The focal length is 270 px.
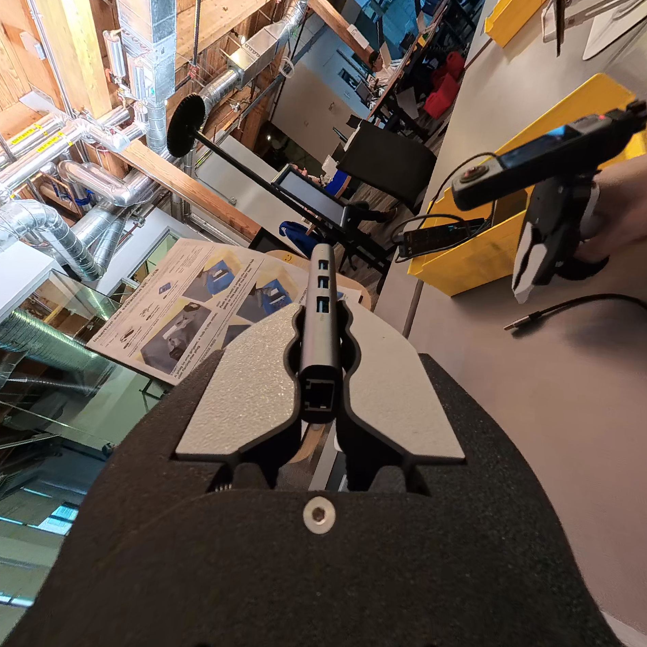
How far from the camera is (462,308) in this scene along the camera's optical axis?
491 mm

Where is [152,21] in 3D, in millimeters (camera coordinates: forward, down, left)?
(2017, -2232, 1269)

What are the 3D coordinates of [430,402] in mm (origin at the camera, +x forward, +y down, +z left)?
(77, 22, -30)

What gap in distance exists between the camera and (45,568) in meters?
3.936

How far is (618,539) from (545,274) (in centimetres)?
22.1

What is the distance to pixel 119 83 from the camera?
236.9 cm

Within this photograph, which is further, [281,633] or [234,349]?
[234,349]

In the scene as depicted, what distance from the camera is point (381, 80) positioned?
3.731 m

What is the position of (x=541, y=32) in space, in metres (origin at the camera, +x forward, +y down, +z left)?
(0.914, -0.968, -0.723)

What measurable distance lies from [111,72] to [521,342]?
3.564 meters

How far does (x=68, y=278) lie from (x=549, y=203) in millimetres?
3106

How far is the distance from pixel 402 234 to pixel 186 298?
0.409 metres

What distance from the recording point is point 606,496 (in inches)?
9.03

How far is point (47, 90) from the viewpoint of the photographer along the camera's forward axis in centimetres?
235.3

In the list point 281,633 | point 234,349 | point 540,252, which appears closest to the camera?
point 281,633

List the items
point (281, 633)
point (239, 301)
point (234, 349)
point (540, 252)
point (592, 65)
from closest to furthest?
point (281, 633) → point (234, 349) → point (540, 252) → point (239, 301) → point (592, 65)

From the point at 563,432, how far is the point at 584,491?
52 millimetres

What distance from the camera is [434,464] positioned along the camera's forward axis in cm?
6.2

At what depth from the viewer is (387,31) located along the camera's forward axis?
15.397 feet

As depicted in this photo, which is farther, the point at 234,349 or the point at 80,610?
the point at 234,349

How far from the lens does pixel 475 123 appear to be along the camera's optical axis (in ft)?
3.193

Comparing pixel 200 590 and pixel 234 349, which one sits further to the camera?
pixel 234 349

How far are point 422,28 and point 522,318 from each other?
231.26 inches
